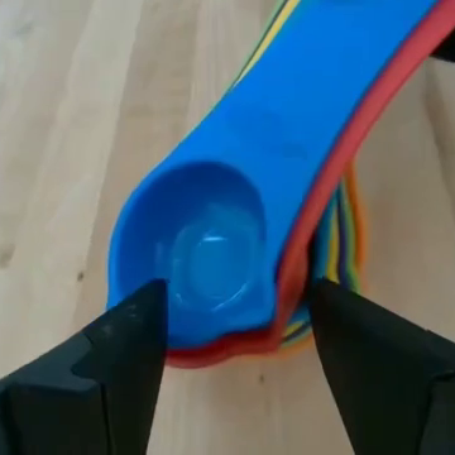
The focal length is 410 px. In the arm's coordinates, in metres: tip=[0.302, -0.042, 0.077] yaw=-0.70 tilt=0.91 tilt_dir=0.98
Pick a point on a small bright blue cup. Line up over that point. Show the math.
Small bright blue cup: pixel (199, 266)
Where the gripper would land: (254, 372)
Error right in the image ≈ -0.012 m
Error up in the image ≈ 0.011 m
Image right, in the arm's axes = (cos(yaw), sin(yaw)) = (cos(-0.70), sin(-0.70)) = (0.765, -0.644)
Image up, in the arm's axes = (-sin(yaw), cos(yaw)) = (0.644, 0.765)
Move = error right * image right + error up * image up = -0.012 * (0.765, -0.644) + 0.011 * (0.644, 0.765) = (-0.002, 0.016) m
Target = tip + move = (0.302, -0.042) + (-0.002, 0.016) = (0.300, -0.026) m
Length of the move = sqrt((-0.002)^2 + 0.016^2) = 0.016 m
Already lined up (within 0.02 m)? 0.016 < 0.02, so yes
